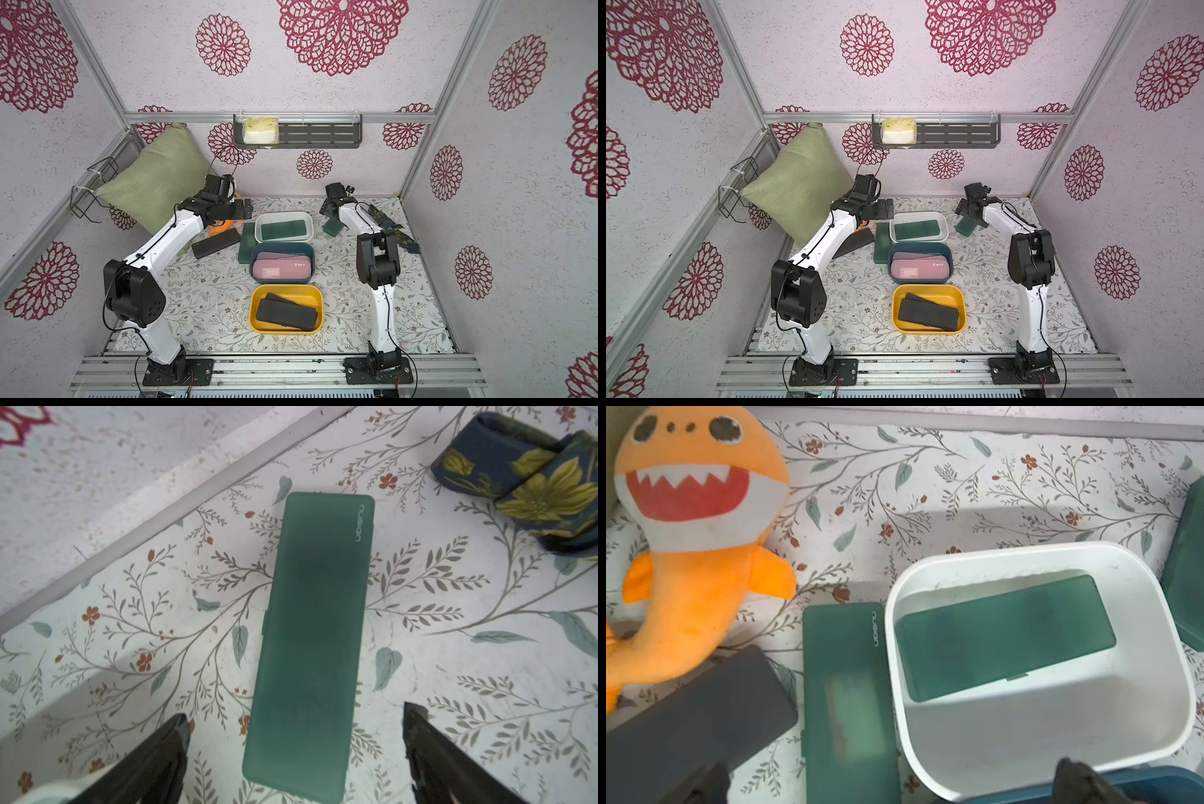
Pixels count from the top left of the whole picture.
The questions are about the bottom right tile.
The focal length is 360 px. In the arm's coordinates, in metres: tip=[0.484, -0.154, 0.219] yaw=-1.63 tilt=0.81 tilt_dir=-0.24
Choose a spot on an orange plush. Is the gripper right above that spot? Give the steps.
Orange plush: at (695, 528)
Spot straight below the gripper: (856, 735)
Error right in the image ≈ -0.113 m
Error up in the image ≈ 0.124 m
Image right, in the arm's axes = (cos(yaw), sin(yaw)) = (cos(-1.63), sin(-1.63)) = (-0.059, -0.998)
Image up, in the arm's axes = (-sin(yaw), cos(yaw)) = (0.998, -0.059)
Move = error right · image right + error up · image up = -0.113 · (-0.059, -0.998) + 0.124 · (0.998, -0.059) = (0.130, 0.105) m
New position = tip + move = (0.484, -0.154) + (0.130, 0.105) = (0.614, -0.049) m
Distance to move = √(0.130² + 0.105²) = 0.167 m
Lined up (within 0.02 m)? 0.167 ≥ 0.02, so no
